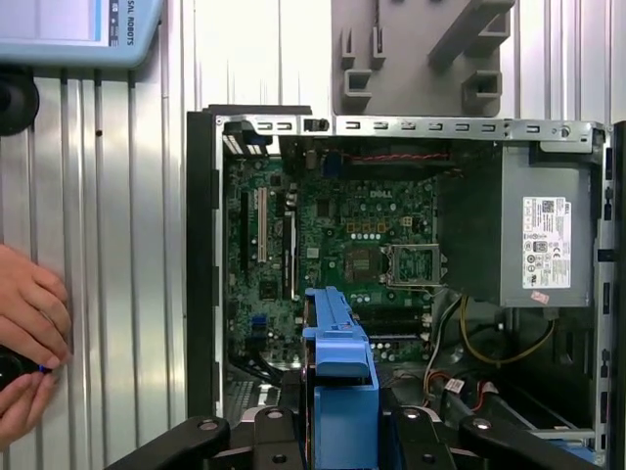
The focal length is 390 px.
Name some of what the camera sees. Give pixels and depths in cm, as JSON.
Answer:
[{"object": "disk", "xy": [337, 376], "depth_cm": 12.7}, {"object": "grey power-supply box", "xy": [543, 250], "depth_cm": 32.8}, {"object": "motherboard", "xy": [362, 246], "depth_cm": 46.4}]

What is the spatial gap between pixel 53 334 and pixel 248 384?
9.10 inches

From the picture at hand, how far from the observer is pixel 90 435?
0.474 meters

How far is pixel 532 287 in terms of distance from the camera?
0.328m

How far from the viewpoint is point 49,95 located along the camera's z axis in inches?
18.37

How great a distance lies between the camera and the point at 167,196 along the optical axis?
0.474m

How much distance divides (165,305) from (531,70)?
0.546 meters

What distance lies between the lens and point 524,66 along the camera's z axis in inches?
19.23

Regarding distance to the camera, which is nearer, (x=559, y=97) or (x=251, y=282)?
(x=251, y=282)

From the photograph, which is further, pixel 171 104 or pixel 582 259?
pixel 171 104

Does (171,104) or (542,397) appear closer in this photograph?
(542,397)

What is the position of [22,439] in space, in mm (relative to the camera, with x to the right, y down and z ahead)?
(-353, 244, 470)

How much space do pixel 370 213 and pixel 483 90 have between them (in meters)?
0.204

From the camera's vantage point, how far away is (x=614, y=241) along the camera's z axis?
320 millimetres

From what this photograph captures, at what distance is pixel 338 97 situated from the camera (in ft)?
1.557

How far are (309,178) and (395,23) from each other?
21.9 centimetres

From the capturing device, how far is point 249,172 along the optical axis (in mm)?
458

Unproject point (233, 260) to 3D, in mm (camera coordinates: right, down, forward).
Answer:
(-91, 25, 457)
